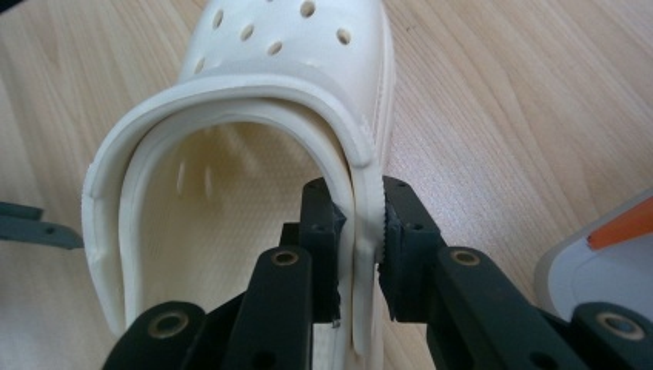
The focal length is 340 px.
Prompt: How far off is the spot at (x=518, y=276) from whoever took this picture in mm? No need to be exact. Say it as you would aloud.
Response: one hundred sixty-one millimetres

Prompt: Please estimate how far the spot at (x=518, y=276) lies from the spot at (x=253, y=225). Answer in mm. No need to be exact. Say it as you would aloud.
Response: one hundred thirty-six millimetres

Prompt: Determine whether the spot at (x=470, y=281) is positioned at a distance of less than 30 millimetres from the camera.
Response: nope

Prompt: Depth to the spot at (x=274, y=227), please. Answer in mm. No need to be exact. Say it as you would aloud.
Response: one hundred eighty-two millimetres

Prompt: what is distance of the spot at (x=632, y=239) to the camera
Answer in mm. No need to be exact. Say it as you would aloud.
Response: one hundred fifty millimetres

Prompt: Check: the spot at (x=441, y=47) nearer than 130 millimetres to camera?
Response: nope

Prompt: Measured from the camera, is the spot at (x=253, y=225) farther than the spot at (x=367, y=227)?
Response: yep

Prompt: Can you measure the spot at (x=274, y=227) to the spot at (x=470, y=281) in mm? No need to be exact. Say it as you would aloud.
Response: one hundred thirty-one millimetres

